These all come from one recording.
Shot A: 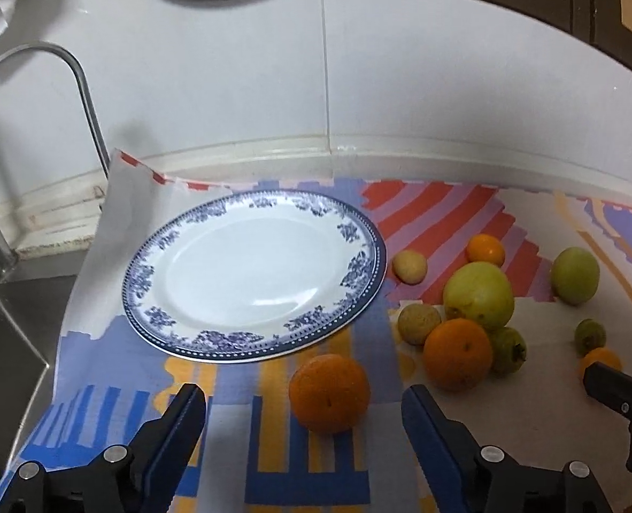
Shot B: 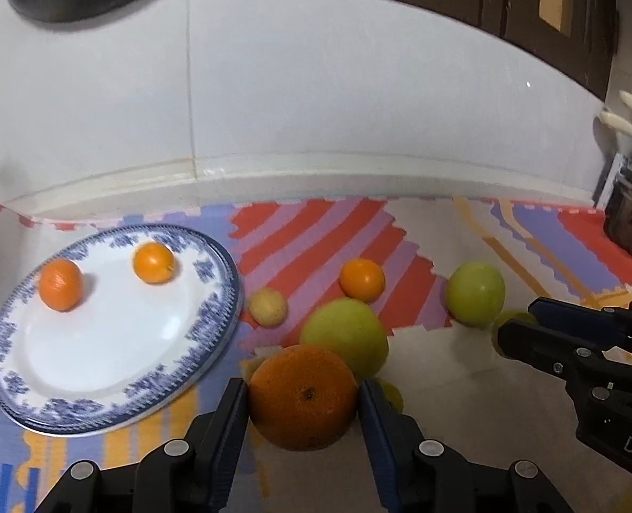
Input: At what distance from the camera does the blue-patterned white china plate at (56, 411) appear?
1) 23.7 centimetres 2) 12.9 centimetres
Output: 2
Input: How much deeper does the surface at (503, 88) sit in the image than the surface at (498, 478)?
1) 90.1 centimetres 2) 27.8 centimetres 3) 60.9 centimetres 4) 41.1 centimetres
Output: 2
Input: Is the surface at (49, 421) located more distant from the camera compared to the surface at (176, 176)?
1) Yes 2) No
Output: 2
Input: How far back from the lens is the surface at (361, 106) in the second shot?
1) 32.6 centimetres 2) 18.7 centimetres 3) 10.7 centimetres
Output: 1
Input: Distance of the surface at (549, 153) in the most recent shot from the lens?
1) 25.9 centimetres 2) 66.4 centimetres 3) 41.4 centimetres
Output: 3
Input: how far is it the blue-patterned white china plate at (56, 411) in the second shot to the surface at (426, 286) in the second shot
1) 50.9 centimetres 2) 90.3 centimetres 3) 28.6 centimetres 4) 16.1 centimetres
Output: 3
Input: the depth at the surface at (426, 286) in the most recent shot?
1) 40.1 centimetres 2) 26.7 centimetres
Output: 2
